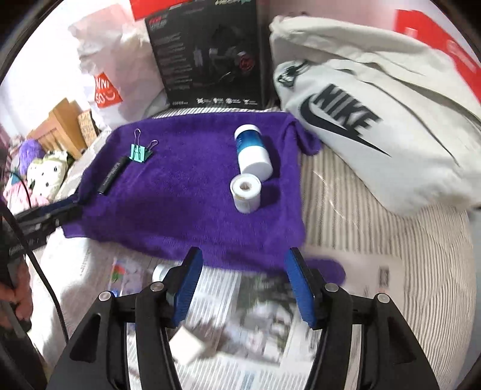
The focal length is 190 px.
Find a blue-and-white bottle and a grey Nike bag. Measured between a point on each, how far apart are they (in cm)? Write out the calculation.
Blue-and-white bottle: pixel (252, 151), depth: about 19.7 cm
Grey Nike bag: pixel (376, 114), depth: about 14.1 cm
Gap across the image: about 13.5 cm
Depth gap = 19.7 - 14.1 = 5.6 cm
Total distance = sqrt(gap across the image^2 + depth gap^2) = sqrt(13.5^2 + 5.6^2) = 14.6 cm
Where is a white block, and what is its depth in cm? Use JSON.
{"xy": [188, 348], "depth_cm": 11.2}
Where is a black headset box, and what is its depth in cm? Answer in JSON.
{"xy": [207, 54], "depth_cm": 23.4}
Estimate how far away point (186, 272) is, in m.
0.088
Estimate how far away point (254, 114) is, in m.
0.243
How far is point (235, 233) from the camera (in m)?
0.186
